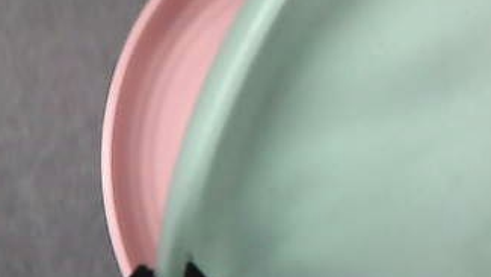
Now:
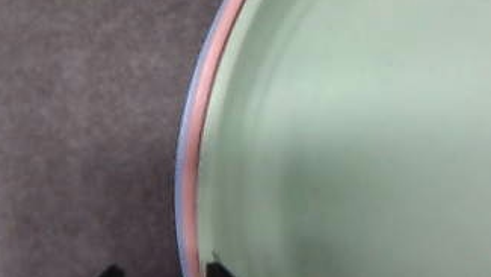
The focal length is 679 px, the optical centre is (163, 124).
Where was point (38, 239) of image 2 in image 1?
out of view
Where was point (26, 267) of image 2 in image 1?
out of view
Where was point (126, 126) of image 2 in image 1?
[76, 218]
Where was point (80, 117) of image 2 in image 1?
[40, 221]
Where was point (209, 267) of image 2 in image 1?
on the gripper
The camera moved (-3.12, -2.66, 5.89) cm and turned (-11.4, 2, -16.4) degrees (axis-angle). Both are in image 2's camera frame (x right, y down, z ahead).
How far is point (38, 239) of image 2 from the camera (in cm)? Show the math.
Match in image 1: out of view, so can't triangulate
Estimated depth ≈ 18.6 cm
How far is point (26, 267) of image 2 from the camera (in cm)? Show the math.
Match in image 1: out of view, so can't triangulate
Estimated depth ≈ 18.5 cm
